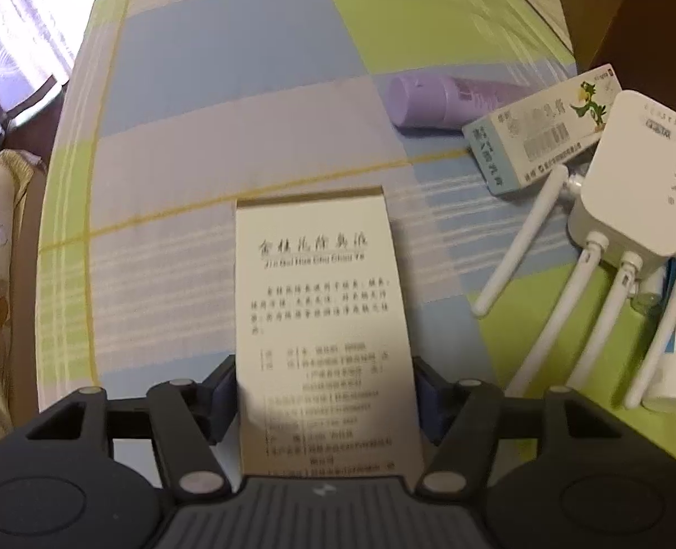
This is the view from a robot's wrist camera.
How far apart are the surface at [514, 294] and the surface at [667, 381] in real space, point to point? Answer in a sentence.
It's about 9.0 cm.
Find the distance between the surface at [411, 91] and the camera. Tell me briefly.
19.3 cm from the camera.
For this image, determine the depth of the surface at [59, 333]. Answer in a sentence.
It's about 17.4 cm away.
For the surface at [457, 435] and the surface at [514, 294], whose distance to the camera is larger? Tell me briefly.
Looks like the surface at [514, 294].
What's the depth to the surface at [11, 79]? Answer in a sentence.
It's about 108.3 cm away.
